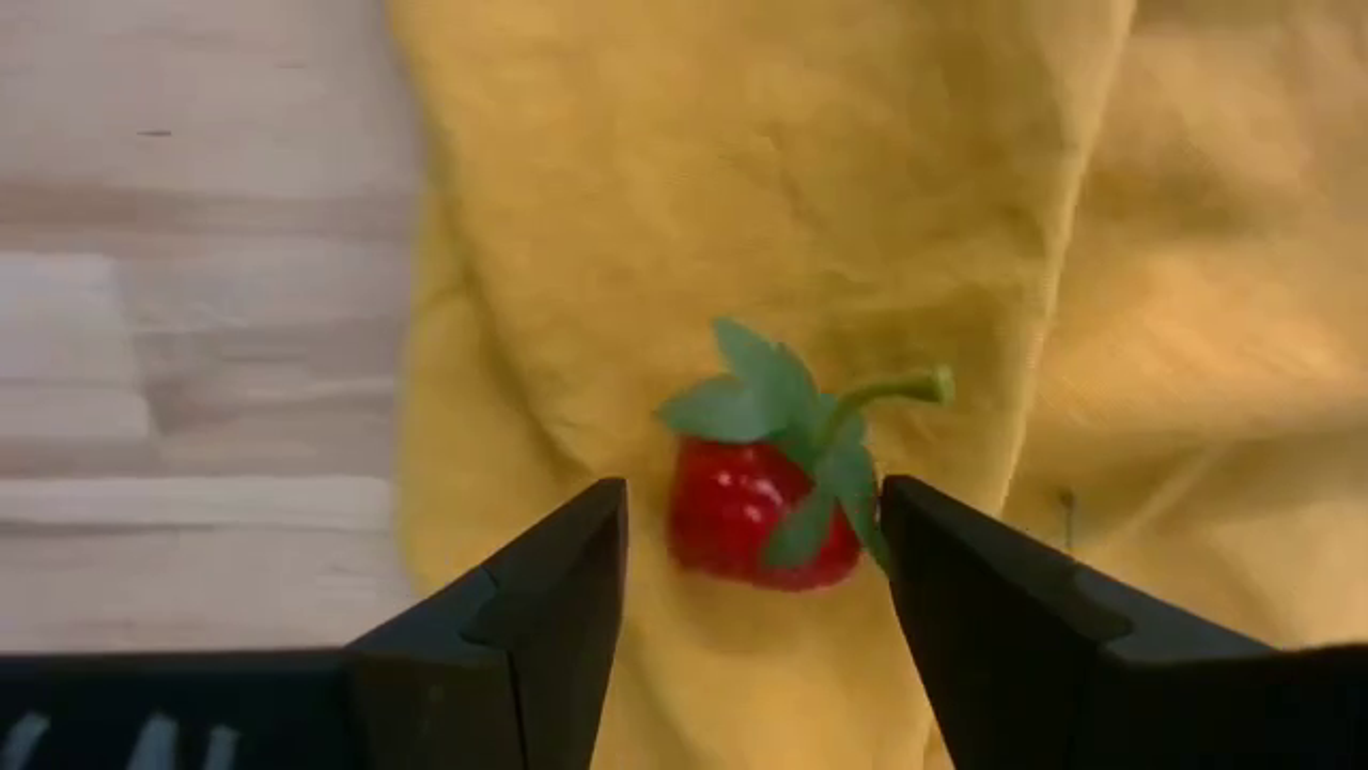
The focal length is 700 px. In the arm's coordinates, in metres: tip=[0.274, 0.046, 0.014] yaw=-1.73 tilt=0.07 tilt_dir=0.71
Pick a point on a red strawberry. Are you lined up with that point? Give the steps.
Red strawberry: pixel (740, 510)
Where the gripper would land: (763, 504)
Error right in the picture ≈ -0.004 m
Error up in the picture ≈ 0.002 m
Picture right, in the arm's axes = (cos(yaw), sin(yaw)) = (cos(-1.73), sin(-1.73)) = (-0.159, -0.987)
Picture up, in the arm's axes = (-sin(yaw), cos(yaw)) = (0.987, -0.159)
Move = error right × picture right + error up × picture up = -0.004 × (-0.159, -0.987) + 0.002 × (0.987, -0.159) = (0.003, 0.004) m
New position = tip + move = (0.274, 0.046) + (0.003, 0.004) = (0.277, 0.050) m
Distance to move = √(0.003² + 0.004²) = 0.005 m
Lined up (within 0.02 m)? 0.005 < 0.02, so yes
